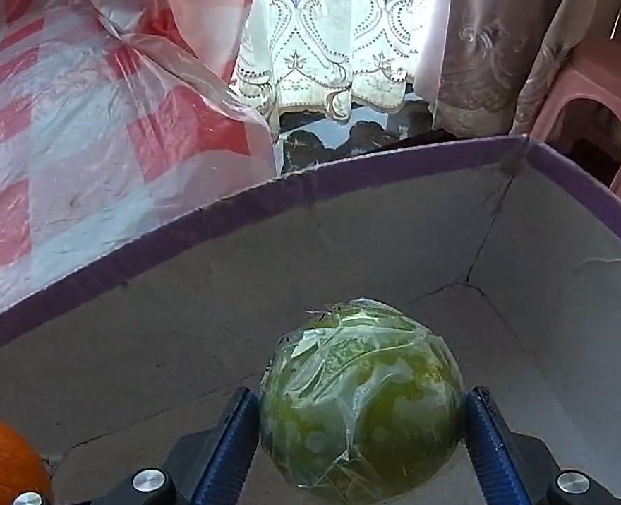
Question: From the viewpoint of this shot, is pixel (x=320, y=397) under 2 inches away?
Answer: no

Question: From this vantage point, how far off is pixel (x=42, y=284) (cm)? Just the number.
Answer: 14.0

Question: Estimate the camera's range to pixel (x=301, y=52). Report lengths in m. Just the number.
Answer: 0.950

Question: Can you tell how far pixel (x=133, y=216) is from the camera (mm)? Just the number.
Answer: 156

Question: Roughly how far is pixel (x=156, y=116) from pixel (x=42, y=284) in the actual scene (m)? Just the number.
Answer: 0.096

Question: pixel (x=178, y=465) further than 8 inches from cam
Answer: no

